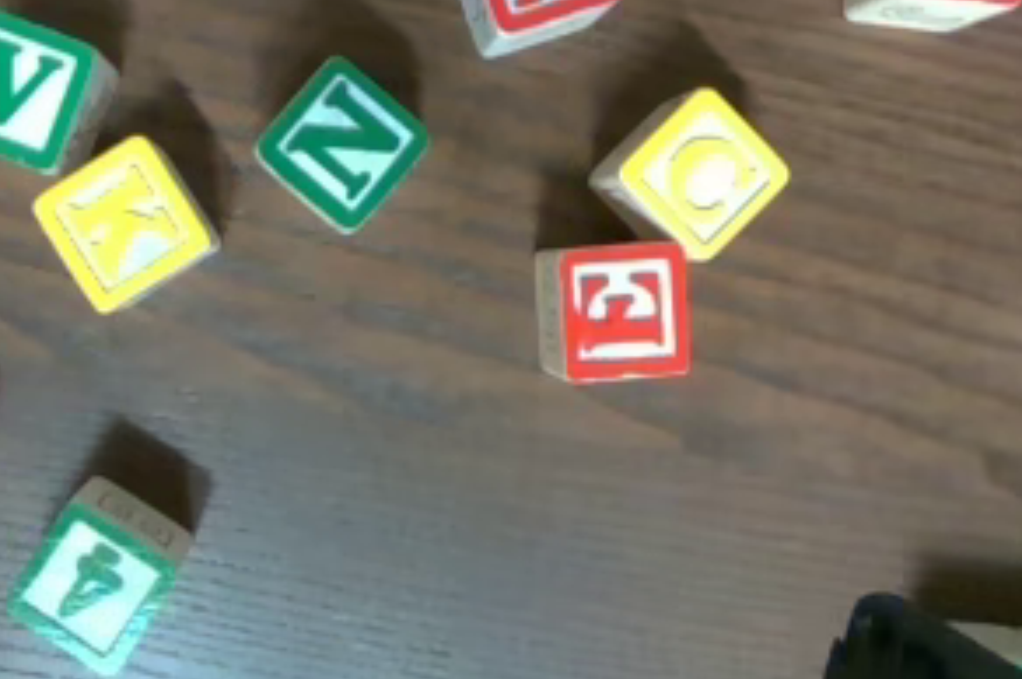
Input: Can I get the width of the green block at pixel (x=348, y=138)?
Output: 3.0 centimetres
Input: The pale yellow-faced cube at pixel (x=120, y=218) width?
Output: 3.0 centimetres
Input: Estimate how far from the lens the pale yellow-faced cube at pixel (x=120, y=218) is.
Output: 25.4 centimetres
